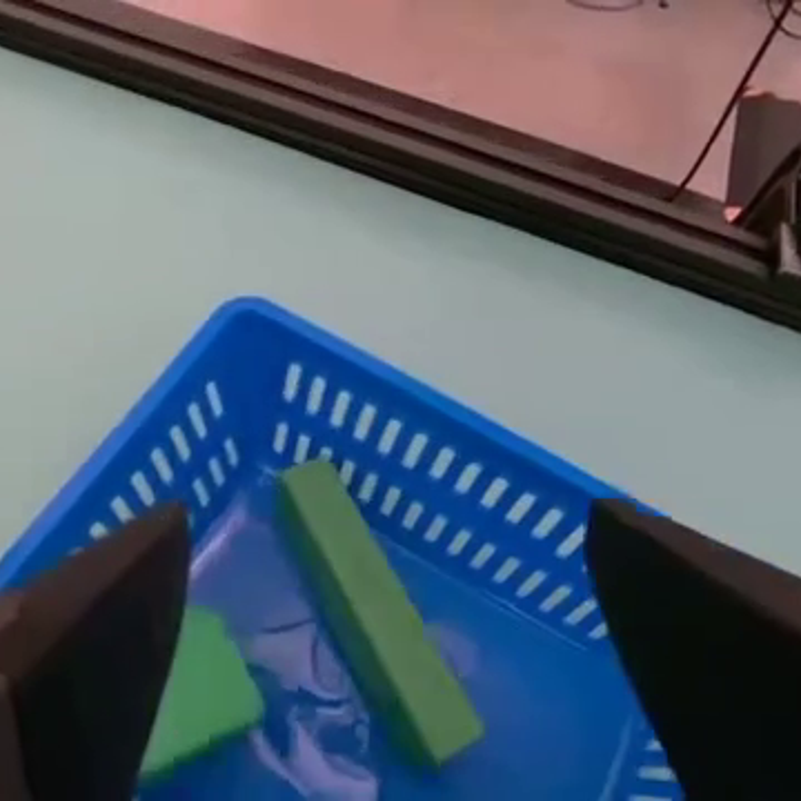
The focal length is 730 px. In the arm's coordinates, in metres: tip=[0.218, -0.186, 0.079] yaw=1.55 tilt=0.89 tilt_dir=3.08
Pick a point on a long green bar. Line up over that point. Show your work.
Long green bar: at (374, 612)
Going straight down, the gripper lands at: (351, 628)
Error right in the image: about 0.005 m
Error up in the image: about 0.003 m
Image right, in the arm's axes = (cos(yaw), sin(yaw)) = (cos(1.55), sin(1.55)) = (0.021, 1.000)
Image up, in the arm's axes = (-sin(yaw), cos(yaw)) = (-1.000, 0.021)
Move = error right * image right + error up * image up = 0.005 * (0.021, 1.000) + 0.003 * (-1.000, 0.021) = (-0.003, 0.005) m
Goal = tip + move = (0.218, -0.186) + (-0.003, 0.005) = (0.215, -0.181) m
Distance to move = sqrt((-0.003)^2 + 0.005^2) = 0.006 m
Lined up before moving (within 0.02 m)? 0.006 < 0.02, so yes
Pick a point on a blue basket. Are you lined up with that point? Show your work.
Blue basket: at (495, 523)
Going straight down, the gripper lands at: (351, 628)
Error right in the image: about 0.035 m
Error up in the image: about 0.024 m
Image right, in the arm's axes = (cos(yaw), sin(yaw)) = (cos(1.55), sin(1.55)) = (0.021, 1.000)
Image up, in the arm's axes = (-sin(yaw), cos(yaw)) = (-1.000, 0.021)
Move = error right * image right + error up * image up = 0.035 * (0.021, 1.000) + 0.024 * (-1.000, 0.021) = (-0.023, 0.036) m
Goal = tip + move = (0.218, -0.186) + (-0.023, 0.036) = (0.195, -0.150) m
Distance to move = sqrt((-0.023)^2 + 0.036^2) = 0.043 m
Lined up (within 0.02 m)? 0.043 >= 0.02, so no
